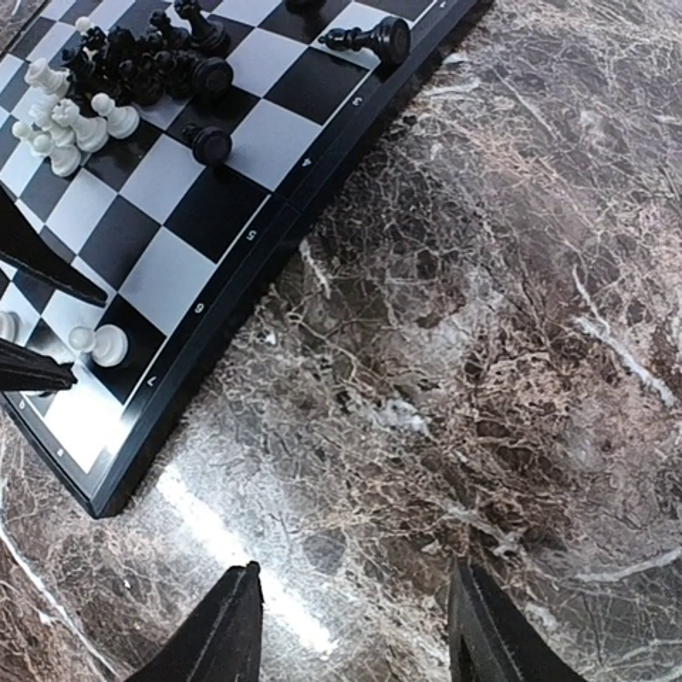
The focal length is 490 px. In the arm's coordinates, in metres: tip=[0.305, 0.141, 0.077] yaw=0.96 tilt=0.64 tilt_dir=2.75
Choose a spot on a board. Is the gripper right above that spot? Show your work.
Board: pixel (182, 240)
Going straight down, the gripper lands at: (388, 528)
Gap right in the image ≈ -0.073 m
Gap up in the image ≈ 0.104 m
Image right, in the arm's axes = (cos(yaw), sin(yaw)) = (cos(0.96), sin(0.96)) = (0.574, 0.819)
Image up, in the arm's axes = (-sin(yaw), cos(yaw)) = (-0.819, 0.574)
Move = gap right × image right + gap up × image up = -0.073 × (0.574, 0.819) + 0.104 × (-0.819, 0.574) = (-0.127, 0.000) m
New position = tip + move = (0.305, 0.141) + (-0.127, 0.000) = (0.178, 0.141) m
Length of the move = √((-0.127)² + 0.000²) = 0.127 m
Lined up (within 0.02 m)? 0.127 ≥ 0.02, so no
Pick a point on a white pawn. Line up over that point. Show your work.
White pawn: pixel (121, 117)
Going straight down, the gripper lands at: (388, 528)
Gap right in the image ≈ -0.108 m
Gap up in the image ≈ 0.163 m
Image right, in the arm's axes = (cos(yaw), sin(yaw)) = (cos(0.96), sin(0.96)) = (0.574, 0.819)
Image up, in the arm's axes = (-sin(yaw), cos(yaw)) = (-0.819, 0.574)
Move = gap right × image right + gap up × image up = -0.108 × (0.574, 0.819) + 0.163 × (-0.819, 0.574) = (-0.195, 0.005) m
New position = tip + move = (0.305, 0.141) + (-0.195, 0.005) = (0.110, 0.146) m
Length of the move = √((-0.195)² + 0.005²) = 0.195 m
Lined up already (within 0.02 m)? 0.195 ≥ 0.02, so no
